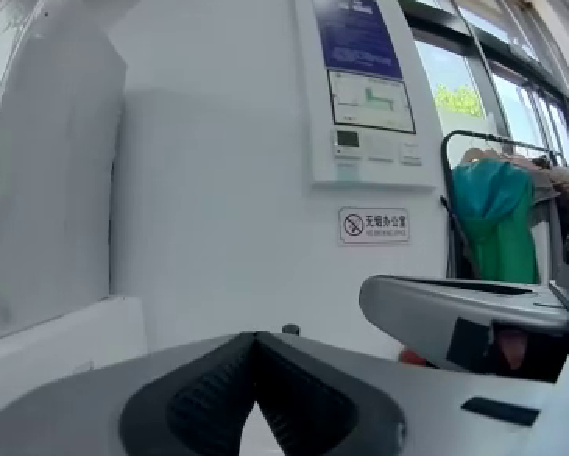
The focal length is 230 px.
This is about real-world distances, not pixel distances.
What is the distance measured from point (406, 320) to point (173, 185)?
64.5 centimetres

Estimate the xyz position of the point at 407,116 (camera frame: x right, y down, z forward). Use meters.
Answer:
(0.423, -0.369, 0.718)

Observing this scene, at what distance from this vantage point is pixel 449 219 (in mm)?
719

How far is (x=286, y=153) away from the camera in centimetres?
67.7

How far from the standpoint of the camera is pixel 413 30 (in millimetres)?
1208

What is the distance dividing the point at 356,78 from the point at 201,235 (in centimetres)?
69.9

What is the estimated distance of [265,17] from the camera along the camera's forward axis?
707mm

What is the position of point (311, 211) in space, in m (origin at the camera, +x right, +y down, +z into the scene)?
(0.077, -0.047, 0.678)

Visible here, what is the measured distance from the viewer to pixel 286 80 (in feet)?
2.284

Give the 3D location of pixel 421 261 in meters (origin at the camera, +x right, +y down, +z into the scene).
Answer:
(0.446, 0.110, 0.724)

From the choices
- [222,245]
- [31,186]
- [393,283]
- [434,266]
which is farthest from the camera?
[434,266]

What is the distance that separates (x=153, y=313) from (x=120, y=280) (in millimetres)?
133

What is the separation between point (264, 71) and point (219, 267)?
0.642m

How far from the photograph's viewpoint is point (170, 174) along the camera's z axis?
611mm

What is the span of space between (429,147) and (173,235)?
0.857 m

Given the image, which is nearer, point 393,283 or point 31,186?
point 393,283

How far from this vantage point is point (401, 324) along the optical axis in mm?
113

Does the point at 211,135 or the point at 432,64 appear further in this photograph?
the point at 432,64

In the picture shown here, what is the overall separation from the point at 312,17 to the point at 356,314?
3.399 ft

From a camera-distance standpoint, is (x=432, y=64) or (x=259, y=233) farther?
(x=432, y=64)

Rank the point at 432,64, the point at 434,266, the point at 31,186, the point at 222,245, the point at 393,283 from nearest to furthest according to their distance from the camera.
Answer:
the point at 393,283, the point at 31,186, the point at 222,245, the point at 434,266, the point at 432,64

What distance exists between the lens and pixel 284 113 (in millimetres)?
686

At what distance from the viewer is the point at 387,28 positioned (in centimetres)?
75.5
